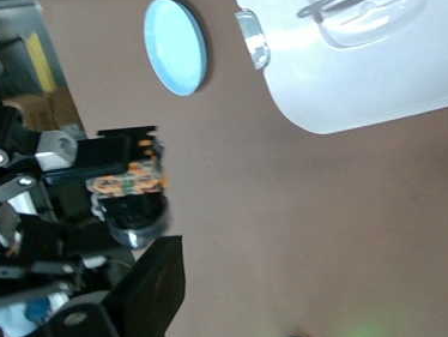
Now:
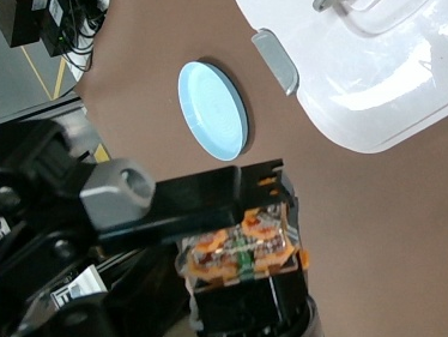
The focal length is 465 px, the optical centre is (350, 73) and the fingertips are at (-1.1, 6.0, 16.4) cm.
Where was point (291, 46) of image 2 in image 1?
[269, 31]
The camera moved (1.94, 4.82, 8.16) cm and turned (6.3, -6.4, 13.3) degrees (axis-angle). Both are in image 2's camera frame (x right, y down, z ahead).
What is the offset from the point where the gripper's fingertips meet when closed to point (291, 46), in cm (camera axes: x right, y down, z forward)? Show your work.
In image 1: (269, 31)
Lens distortion: small
With the camera's turn undone = (269, 31) rotated by (-6.3, 6.4, -13.3) degrees = (320, 96)
Parallax in y = 96 - 46 = 50 px
Pixels from centre = 96 - 73 = 23 px
Depth = (focal length * move down - pixels from centre * move ahead) / parallax = (465 * 4.82 - 23 * 8.16) / 50 = (2241.3 - 187.68) / 50 = 2053.62 / 50 = 41.1 cm
Right of the camera = (x - centre x) * depth / focal length = (291 - 350) * 41.1 / 465 = -5.2 cm
Down from the camera = (y - centre y) * depth / focal length = (46 - 73) * 41.1 / 465 = -2.4 cm
Offset = (right, down, depth) - fingertips = (-5.2, -2.4, 41.1) - (-1.1, 6.0, 16.4) = (-4.1, -8.4, 24.7) cm
Between the fingers? no
